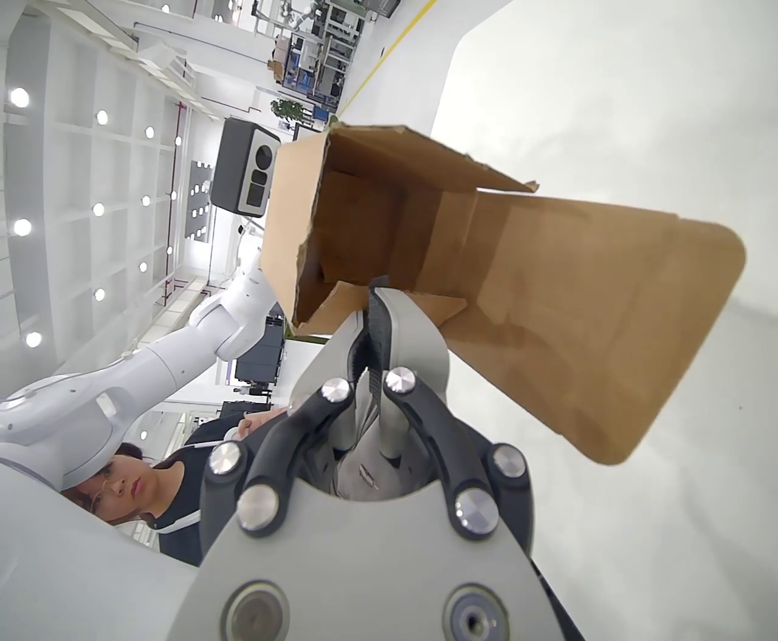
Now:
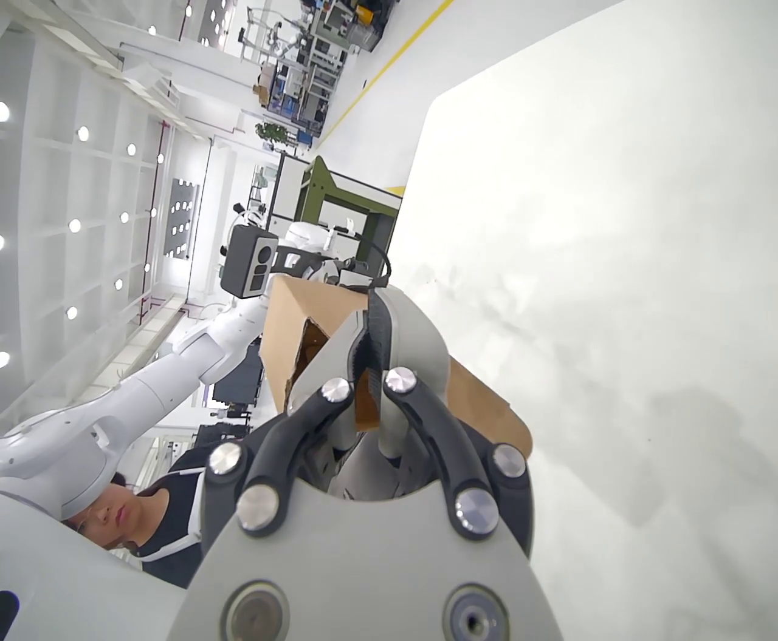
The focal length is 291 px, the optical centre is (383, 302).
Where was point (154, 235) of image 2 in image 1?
[175, 218]
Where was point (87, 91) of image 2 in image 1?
[104, 73]
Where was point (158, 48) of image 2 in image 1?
[172, 26]
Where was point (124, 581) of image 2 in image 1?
[129, 558]
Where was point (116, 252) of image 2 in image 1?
[139, 235]
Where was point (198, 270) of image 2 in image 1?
[218, 252]
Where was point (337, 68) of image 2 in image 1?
[353, 38]
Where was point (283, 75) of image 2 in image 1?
[298, 48]
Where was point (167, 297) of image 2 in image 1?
[189, 279]
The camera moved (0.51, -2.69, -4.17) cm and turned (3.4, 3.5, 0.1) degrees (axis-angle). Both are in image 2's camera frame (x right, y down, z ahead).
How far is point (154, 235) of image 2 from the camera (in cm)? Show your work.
Same point in image 1: (175, 218)
Lens distortion: too large to triangulate
Depth ≈ 512.3 cm
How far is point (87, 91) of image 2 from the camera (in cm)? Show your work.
Same point in image 1: (104, 73)
Lens distortion: too large to triangulate
Depth ≈ 326.7 cm
